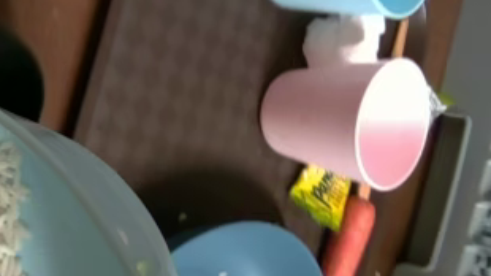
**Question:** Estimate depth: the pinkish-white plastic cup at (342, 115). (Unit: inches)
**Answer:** About 11.1 in

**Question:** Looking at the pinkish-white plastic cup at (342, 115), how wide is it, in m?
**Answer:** About 0.061 m

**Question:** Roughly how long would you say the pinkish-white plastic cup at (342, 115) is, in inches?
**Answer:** About 4.0 in

